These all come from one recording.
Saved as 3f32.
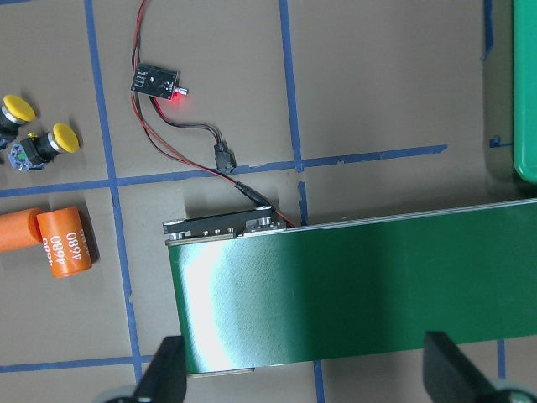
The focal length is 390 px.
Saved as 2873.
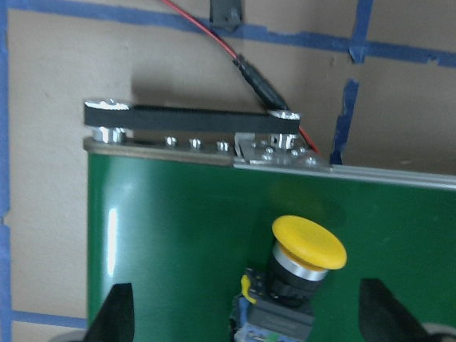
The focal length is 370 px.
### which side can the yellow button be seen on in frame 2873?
Right

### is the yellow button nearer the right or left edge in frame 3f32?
Left

